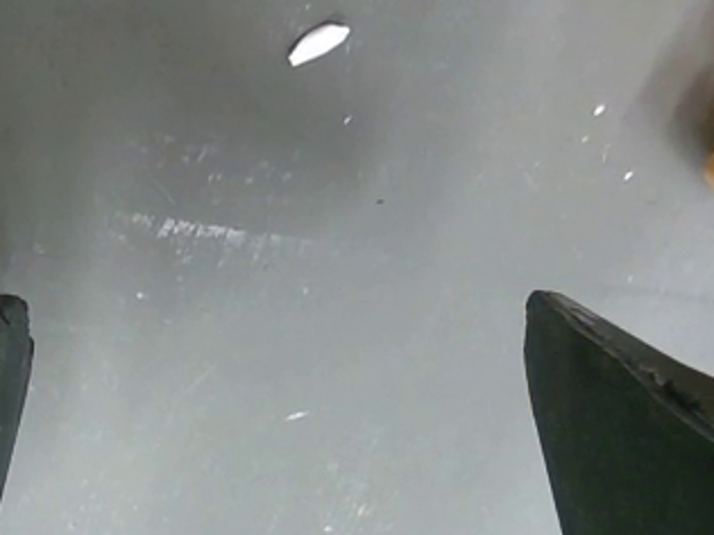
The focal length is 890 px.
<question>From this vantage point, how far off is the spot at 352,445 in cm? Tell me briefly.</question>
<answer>The spot at 352,445 is at a depth of 21.1 centimeters.</answer>
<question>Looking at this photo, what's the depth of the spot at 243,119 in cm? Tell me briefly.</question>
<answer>The depth of the spot at 243,119 is 15.5 centimeters.</answer>
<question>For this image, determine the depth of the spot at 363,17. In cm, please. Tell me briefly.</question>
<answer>In this image, the depth of the spot at 363,17 is roughly 15.5 centimeters.</answer>
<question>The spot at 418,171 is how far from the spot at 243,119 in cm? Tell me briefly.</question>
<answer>The distance separating the spot at 243,119 and the spot at 418,171 is roughly 4.0 centimeters.</answer>
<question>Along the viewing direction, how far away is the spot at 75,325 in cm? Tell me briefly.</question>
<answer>The spot at 75,325 appears at a camera distance of 16.2 centimeters.</answer>
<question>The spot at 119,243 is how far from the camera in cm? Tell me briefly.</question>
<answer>The spot at 119,243 is at a depth of 15.7 centimeters.</answer>
